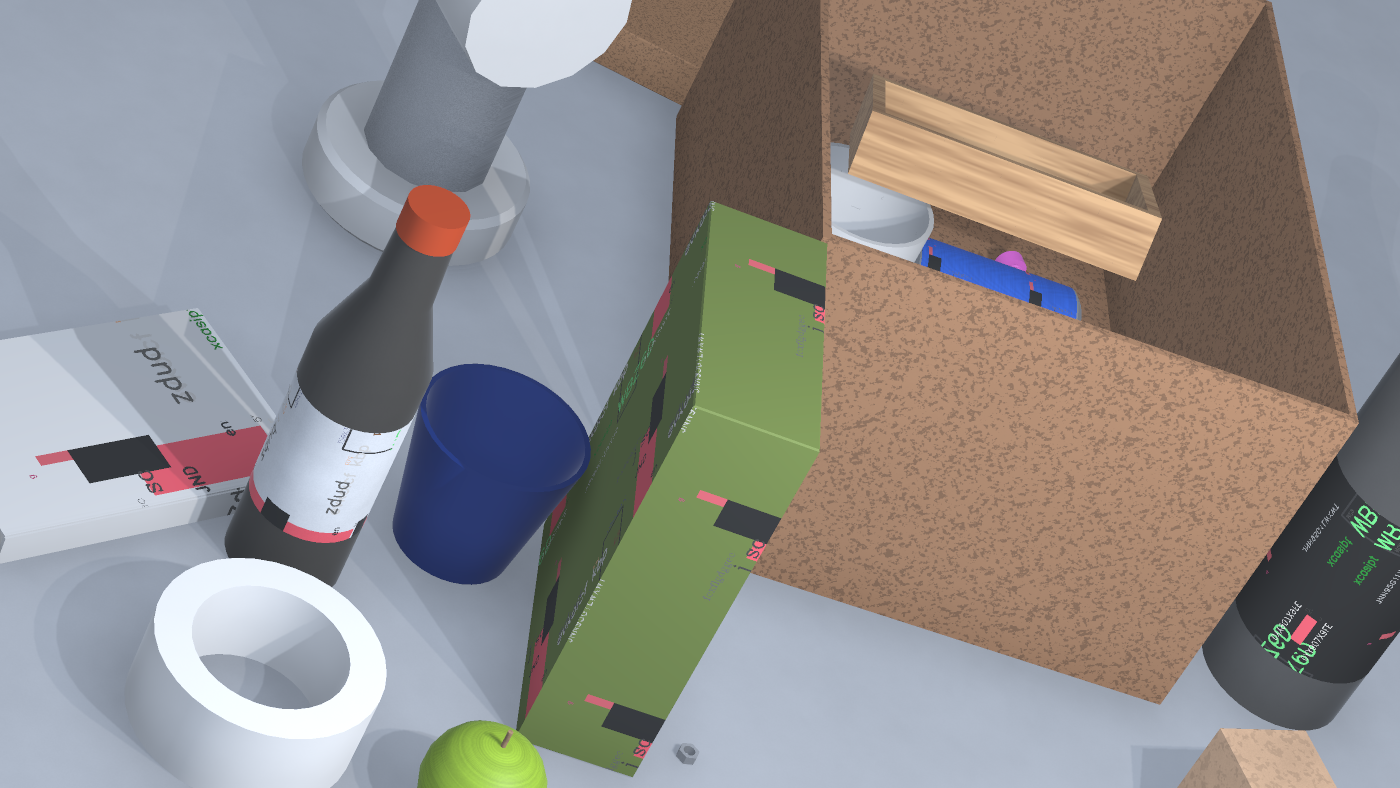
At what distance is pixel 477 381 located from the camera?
5.542 ft

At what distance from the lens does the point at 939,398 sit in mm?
1703

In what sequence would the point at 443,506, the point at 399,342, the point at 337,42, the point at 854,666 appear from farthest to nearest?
1. the point at 337,42
2. the point at 854,666
3. the point at 443,506
4. the point at 399,342

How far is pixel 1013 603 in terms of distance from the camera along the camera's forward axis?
70.52 inches

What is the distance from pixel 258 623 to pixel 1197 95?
764 millimetres

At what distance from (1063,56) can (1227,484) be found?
400 mm

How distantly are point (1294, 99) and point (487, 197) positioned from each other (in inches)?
30.68

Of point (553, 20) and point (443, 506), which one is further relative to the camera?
point (553, 20)

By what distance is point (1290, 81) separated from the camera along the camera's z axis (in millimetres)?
2435

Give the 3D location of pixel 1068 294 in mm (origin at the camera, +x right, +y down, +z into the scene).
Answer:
(217, -59, 1960)

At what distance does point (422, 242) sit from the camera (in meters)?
1.508

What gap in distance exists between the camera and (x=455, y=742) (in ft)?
5.022

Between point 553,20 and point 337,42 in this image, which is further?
point 337,42

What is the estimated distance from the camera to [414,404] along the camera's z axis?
5.139ft

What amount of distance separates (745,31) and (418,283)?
1.625 ft

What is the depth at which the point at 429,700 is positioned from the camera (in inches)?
63.58

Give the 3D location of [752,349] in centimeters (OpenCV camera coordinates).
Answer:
(2.4, -2.0, 153.2)
